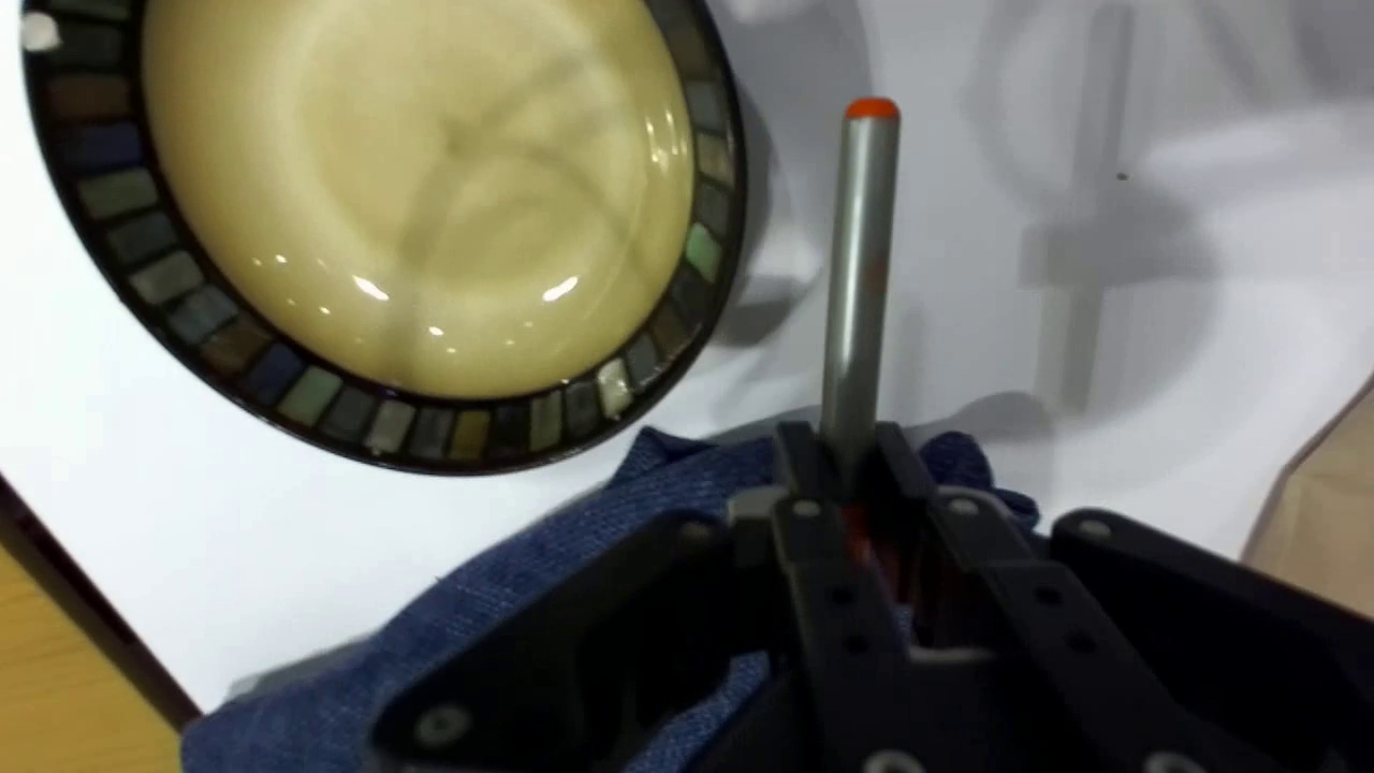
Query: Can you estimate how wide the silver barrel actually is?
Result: 1.1 centimeters
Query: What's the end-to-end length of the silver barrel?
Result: 7.1 centimeters
